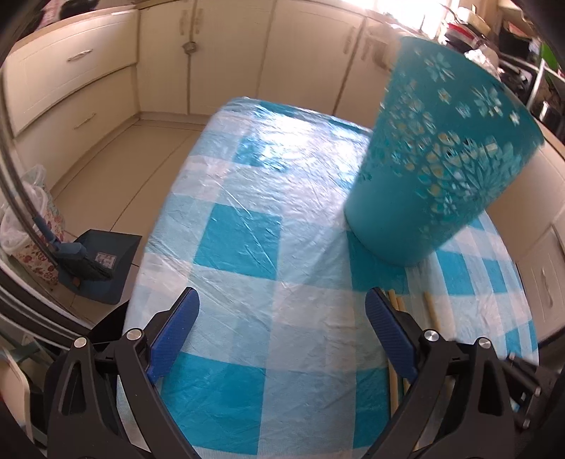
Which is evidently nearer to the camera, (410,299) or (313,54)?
(410,299)

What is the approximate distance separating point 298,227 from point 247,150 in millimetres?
106

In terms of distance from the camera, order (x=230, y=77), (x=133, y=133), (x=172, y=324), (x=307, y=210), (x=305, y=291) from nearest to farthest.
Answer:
(x=172, y=324) → (x=305, y=291) → (x=307, y=210) → (x=230, y=77) → (x=133, y=133)

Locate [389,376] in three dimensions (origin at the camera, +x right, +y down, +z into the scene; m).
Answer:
(0.071, 0.096, 0.104)

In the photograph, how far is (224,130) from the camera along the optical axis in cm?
23.4

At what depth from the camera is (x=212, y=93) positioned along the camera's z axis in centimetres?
87.5

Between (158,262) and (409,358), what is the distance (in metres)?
0.146

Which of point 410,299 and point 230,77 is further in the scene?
point 230,77

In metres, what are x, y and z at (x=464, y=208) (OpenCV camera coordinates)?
(0.114, -0.013, 0.098)

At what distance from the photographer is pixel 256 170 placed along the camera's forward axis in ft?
0.653

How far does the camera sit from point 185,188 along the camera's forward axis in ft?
0.551

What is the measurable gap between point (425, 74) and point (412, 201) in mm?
78

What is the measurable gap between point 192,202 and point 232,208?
1.29 inches

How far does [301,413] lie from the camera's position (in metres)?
0.086

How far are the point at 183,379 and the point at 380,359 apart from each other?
0.119 metres

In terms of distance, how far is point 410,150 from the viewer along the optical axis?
10.2 cm

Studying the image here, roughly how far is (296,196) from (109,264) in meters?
0.614

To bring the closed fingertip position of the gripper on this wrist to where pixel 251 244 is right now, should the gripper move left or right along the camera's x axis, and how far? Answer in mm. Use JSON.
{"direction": "left", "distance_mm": 20}

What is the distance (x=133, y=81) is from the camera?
2.541 feet

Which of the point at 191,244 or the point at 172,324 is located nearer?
the point at 172,324

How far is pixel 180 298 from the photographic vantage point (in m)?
0.096

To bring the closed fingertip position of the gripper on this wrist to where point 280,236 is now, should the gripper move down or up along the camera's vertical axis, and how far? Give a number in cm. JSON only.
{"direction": "up", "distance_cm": 2.9}

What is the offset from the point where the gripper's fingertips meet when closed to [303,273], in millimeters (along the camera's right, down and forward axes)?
(16, -5, 13)

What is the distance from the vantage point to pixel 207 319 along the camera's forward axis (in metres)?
0.111

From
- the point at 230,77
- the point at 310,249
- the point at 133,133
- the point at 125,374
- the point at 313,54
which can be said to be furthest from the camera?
the point at 133,133

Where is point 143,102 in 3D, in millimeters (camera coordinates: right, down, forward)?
(-795, -733, 905)

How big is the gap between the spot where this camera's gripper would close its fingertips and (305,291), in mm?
17
